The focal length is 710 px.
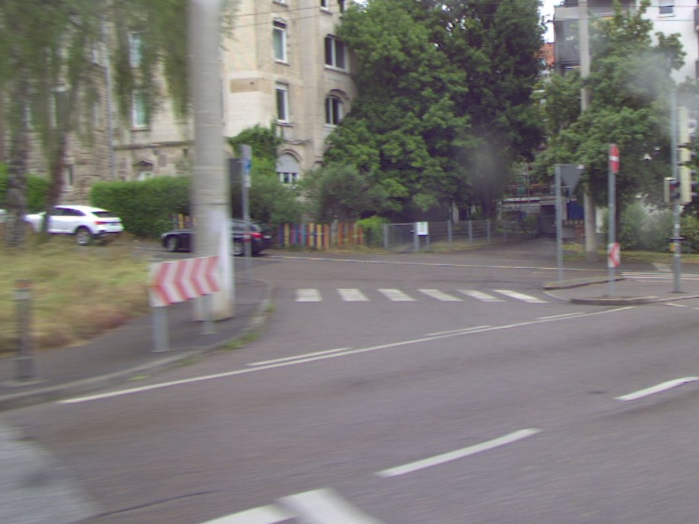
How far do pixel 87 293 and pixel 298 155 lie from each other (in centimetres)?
3079

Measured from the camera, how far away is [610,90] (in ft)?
103

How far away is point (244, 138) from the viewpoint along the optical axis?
3119 centimetres

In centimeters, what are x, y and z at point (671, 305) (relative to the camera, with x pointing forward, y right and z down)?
(1271, 602, 79)

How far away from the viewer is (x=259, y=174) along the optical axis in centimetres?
3234

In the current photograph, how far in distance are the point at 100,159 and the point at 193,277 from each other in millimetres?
33164

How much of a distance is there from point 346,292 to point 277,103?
1165 inches

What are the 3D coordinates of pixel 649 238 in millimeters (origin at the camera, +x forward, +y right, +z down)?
(36708, 16155, -1166)

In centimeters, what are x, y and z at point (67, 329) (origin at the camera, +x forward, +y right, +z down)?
(939, -346, 80)

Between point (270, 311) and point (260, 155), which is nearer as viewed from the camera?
point (270, 311)

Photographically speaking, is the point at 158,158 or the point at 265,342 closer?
the point at 265,342

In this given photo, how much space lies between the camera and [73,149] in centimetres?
3944

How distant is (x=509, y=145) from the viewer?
4716 cm

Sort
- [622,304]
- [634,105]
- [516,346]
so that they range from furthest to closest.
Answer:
[634,105] > [622,304] > [516,346]

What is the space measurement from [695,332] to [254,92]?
3233 centimetres

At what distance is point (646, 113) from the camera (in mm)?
25153

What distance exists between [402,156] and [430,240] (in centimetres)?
495

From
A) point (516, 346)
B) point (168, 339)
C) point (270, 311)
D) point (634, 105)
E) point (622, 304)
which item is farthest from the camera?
point (634, 105)

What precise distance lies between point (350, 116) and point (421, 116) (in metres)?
4.46

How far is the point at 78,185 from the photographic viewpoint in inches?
1558

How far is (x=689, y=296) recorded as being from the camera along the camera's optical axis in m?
14.2

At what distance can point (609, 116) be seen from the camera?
83.5ft

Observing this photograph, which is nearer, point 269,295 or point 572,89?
point 269,295
